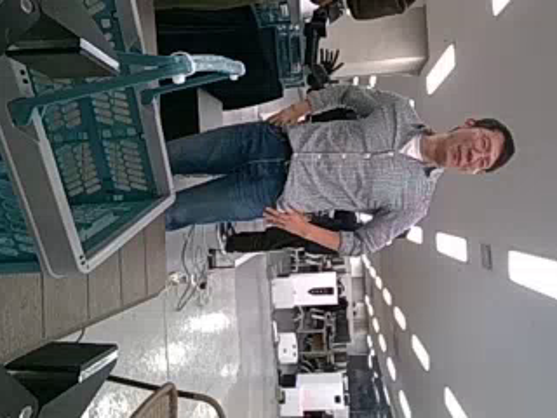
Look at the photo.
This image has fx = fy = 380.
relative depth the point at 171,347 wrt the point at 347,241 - 1.16 meters
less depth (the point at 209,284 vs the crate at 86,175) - the crate at 86,175
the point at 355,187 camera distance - 1.28 meters
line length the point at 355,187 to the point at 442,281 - 3.87 meters
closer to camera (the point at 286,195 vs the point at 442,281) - the point at 286,195
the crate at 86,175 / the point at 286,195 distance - 0.88 meters
